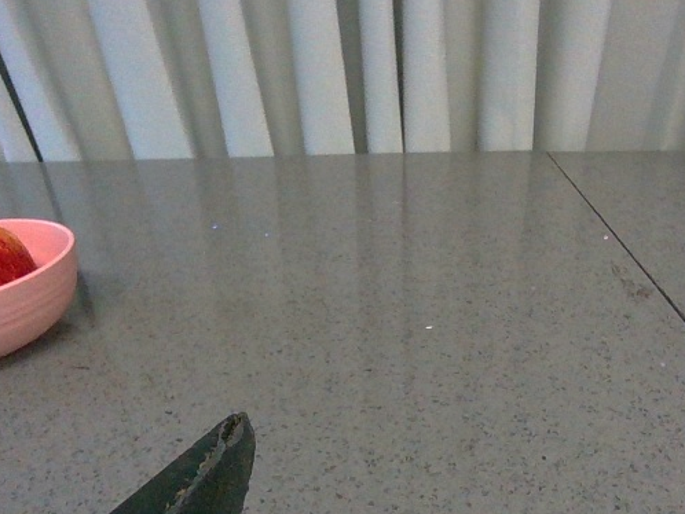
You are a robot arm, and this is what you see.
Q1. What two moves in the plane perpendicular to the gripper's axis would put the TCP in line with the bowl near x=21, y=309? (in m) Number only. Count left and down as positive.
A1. +0.230, +0.087

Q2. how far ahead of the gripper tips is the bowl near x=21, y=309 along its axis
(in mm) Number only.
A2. 185

